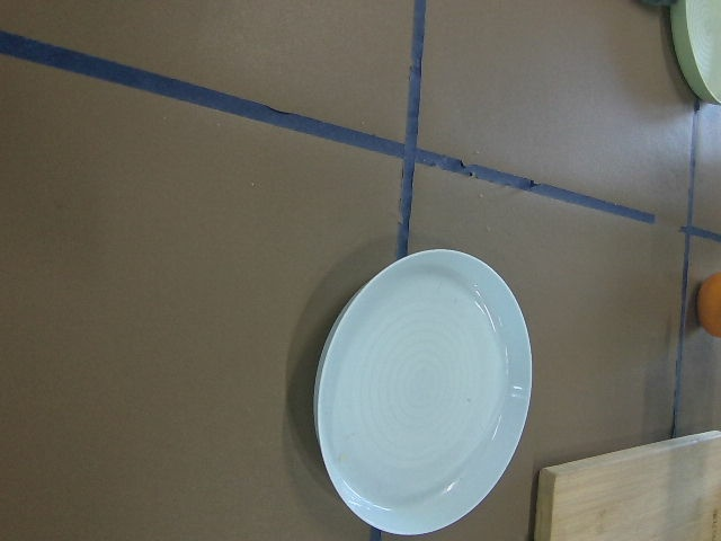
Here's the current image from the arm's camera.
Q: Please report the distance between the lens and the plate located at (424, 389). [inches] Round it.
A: Around 14 in
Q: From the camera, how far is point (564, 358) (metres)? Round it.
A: Around 0.45 m
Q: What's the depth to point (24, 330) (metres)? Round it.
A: Around 0.23 m
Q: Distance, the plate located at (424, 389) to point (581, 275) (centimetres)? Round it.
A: Around 20 cm
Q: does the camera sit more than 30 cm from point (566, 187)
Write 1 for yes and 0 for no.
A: 1
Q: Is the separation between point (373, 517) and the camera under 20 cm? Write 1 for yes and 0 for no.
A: 0
